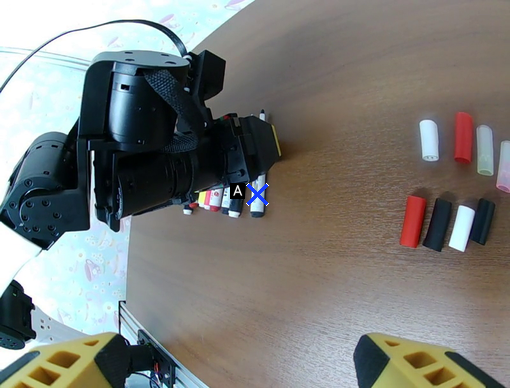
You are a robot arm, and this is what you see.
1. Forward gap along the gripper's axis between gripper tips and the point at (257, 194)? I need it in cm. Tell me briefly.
Still 23.1 cm.
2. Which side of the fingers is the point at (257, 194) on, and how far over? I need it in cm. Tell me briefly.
Roughly 0.8 cm right for the point at (257, 194).
